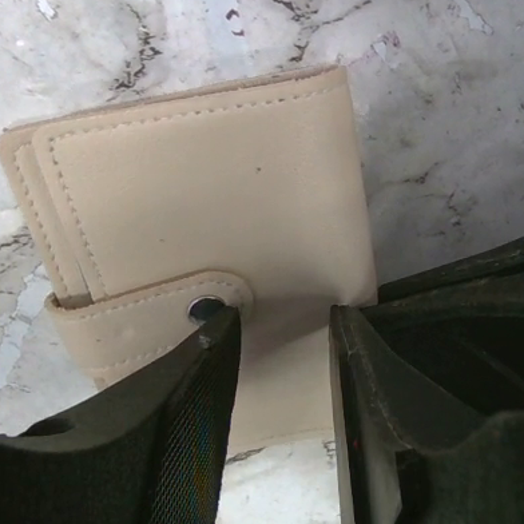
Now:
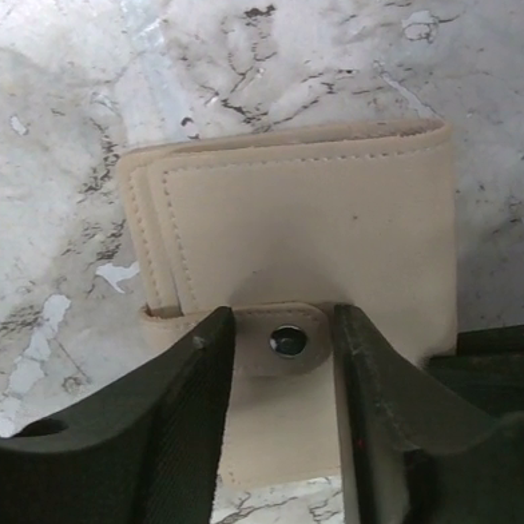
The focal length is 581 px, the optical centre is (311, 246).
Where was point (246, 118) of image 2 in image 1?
[295, 15]
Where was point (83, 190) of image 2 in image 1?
[114, 87]
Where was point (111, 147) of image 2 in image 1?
[148, 39]
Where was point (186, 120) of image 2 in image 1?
[231, 14]
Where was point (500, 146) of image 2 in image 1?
out of view
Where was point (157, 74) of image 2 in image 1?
out of view
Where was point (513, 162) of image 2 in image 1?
out of view
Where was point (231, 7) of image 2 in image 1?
out of view
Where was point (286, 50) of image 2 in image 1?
out of view
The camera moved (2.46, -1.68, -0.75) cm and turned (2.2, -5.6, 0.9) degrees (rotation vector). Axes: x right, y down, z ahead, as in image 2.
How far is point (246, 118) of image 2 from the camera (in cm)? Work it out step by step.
Same point in image 1: (295, 15)
Lens distortion: small
Without the rotation = (295, 15) rotated by (-2.2, 5.6, -0.9) degrees = (348, 40)
Shift in x = 348 - 246 = 102 px
Pixels from centre = 348 - 311 = 37 px
Depth = (focal length * move right - pixels from centre * move ahead) / shift = (581 * 2.46 - 37 * (-0.75)) / 102 = (1429.26 - (-27.75)) / 102 = 1457.01 / 102 = 14.3 cm
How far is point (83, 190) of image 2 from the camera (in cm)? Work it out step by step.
Same point in image 1: (114, 87)
Lens distortion: small
Without the rotation = (114, 87) rotated by (-2.2, 5.6, -0.9) degrees = (175, 117)
Shift in x = 175 - 83 = 92 px
Pixels from centre = 175 - 311 = -136 px
Depth = (focal length * move right - pixels from centre * move ahead) / shift = (581 * 2.46 - (-136) * (-0.75)) / 92 = (1429.26 - 102) / 92 = 1327.26 / 92 = 14.4 cm
